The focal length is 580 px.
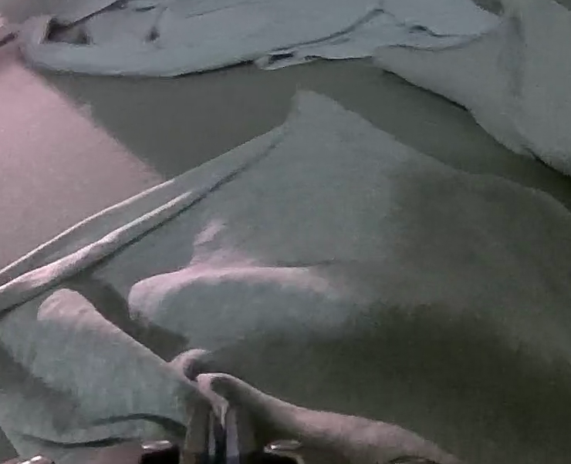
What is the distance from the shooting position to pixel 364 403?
171mm

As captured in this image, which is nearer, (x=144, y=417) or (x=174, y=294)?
(x=144, y=417)

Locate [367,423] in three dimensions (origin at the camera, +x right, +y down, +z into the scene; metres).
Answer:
(0.023, 0.052, 0.153)

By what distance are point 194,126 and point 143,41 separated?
0.11 m

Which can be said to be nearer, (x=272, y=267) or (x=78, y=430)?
(x=78, y=430)

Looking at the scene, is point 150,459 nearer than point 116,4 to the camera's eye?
Yes

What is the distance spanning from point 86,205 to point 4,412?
0.391ft

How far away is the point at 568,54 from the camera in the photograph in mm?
326

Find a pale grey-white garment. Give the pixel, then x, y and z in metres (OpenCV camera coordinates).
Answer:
(454,279), at (0.061, 0.016, 0.203)

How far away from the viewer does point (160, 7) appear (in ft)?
1.30

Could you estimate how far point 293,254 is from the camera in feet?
0.71

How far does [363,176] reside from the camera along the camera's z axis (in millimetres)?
251

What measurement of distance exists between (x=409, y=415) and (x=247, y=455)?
0.08 meters

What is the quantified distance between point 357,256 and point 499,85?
149 millimetres

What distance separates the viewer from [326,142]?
0.27m

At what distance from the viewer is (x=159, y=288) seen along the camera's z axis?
20.0cm

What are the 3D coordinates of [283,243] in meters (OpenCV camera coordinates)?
(-0.001, 0.005, 0.221)

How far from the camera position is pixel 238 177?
0.26 metres
